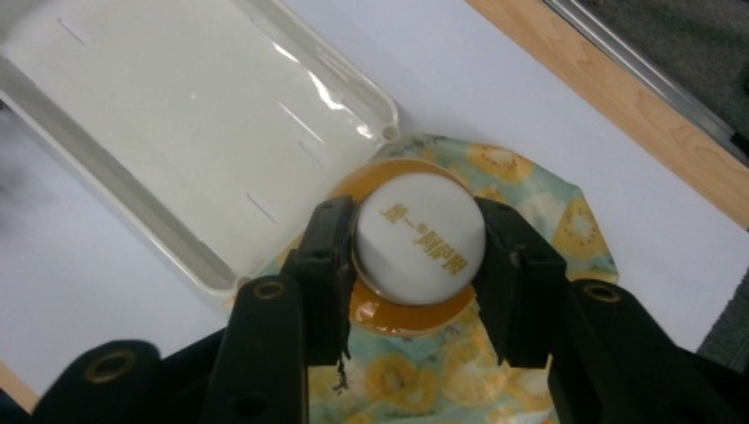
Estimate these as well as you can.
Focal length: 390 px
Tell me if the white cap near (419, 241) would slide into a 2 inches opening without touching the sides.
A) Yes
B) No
A

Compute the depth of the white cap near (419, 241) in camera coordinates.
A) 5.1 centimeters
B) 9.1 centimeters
B

